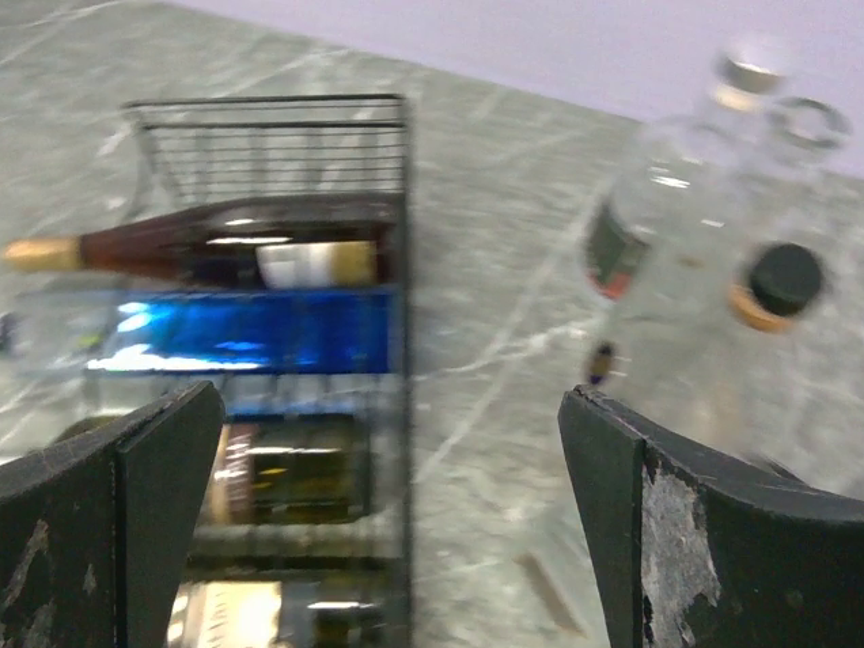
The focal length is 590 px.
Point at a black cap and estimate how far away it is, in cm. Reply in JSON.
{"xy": [784, 279], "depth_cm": 21.5}
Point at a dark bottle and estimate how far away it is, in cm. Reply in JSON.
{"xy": [292, 461], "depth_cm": 36.8}
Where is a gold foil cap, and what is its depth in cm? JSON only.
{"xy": [40, 254], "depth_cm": 47.0}
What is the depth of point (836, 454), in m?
0.438
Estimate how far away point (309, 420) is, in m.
0.391
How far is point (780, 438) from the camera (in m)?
0.445
